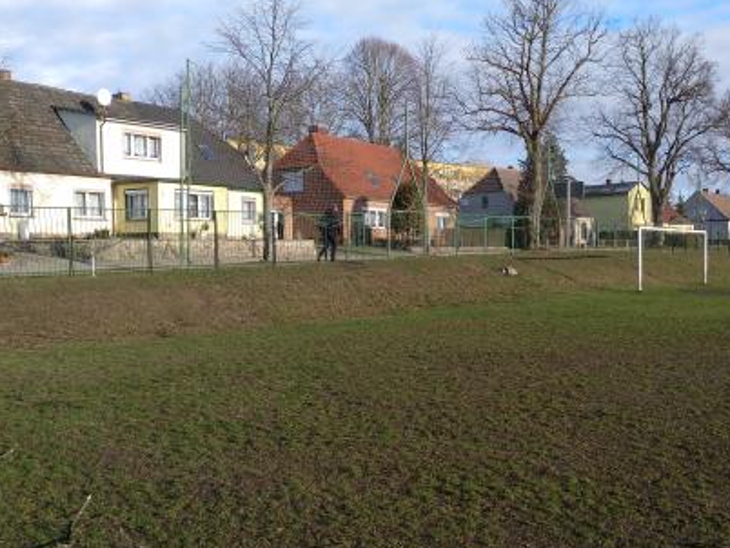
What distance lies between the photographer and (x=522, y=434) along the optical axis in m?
7.42

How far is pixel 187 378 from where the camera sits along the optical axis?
10736 mm

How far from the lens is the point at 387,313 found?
2123cm

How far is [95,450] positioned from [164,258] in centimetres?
1921

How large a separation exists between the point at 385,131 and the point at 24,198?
116 feet

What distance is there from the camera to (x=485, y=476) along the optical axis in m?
6.18

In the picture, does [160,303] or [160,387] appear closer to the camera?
[160,387]

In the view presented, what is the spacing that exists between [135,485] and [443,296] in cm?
1841

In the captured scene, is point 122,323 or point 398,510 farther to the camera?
point 122,323

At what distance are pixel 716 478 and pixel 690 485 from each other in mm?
306

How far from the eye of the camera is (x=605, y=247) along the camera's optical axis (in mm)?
46090

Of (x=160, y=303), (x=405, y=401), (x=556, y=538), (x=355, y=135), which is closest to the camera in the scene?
(x=556, y=538)

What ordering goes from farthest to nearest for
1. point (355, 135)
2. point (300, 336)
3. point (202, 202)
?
point (355, 135) > point (202, 202) > point (300, 336)

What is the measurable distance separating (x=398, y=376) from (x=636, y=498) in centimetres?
524

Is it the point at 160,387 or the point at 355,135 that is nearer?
the point at 160,387

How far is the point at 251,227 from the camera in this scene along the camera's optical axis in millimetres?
39709

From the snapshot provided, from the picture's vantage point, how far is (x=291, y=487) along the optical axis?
606 cm

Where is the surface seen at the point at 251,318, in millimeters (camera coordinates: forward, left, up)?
(18722, 2536, -1001)

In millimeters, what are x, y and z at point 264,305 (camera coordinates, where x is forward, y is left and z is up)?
(19651, 2365, -751)

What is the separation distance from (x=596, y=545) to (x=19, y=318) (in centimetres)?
1386

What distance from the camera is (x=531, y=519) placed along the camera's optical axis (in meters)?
5.22

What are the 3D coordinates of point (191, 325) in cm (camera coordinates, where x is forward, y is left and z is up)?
(1751, 361, -108)

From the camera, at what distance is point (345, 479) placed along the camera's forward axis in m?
6.17
